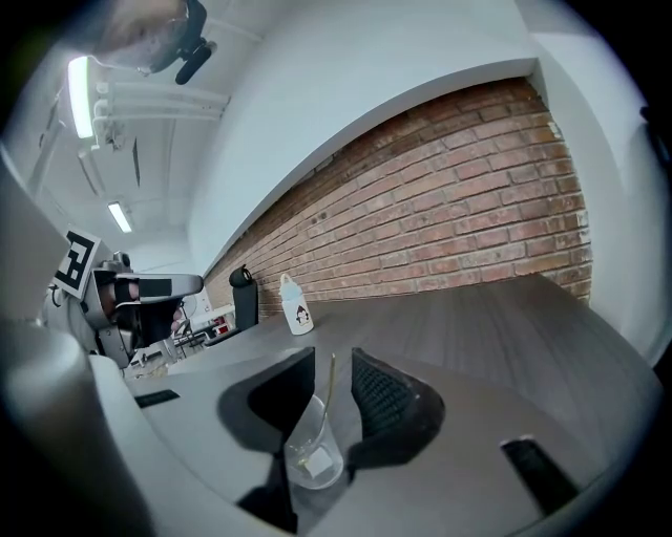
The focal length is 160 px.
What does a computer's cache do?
It keeps frequently used data close at hand so it can be accessed faster.
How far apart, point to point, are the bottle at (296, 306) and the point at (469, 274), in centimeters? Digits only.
60.2
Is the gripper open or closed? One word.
Open
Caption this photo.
A wide-angle view of a robot gripper over a grey table beside a brick wall.
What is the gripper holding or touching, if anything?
A clear cup with a thin stick in it is between the gripper's fingers, though it's hard to tell whether they are touching it.
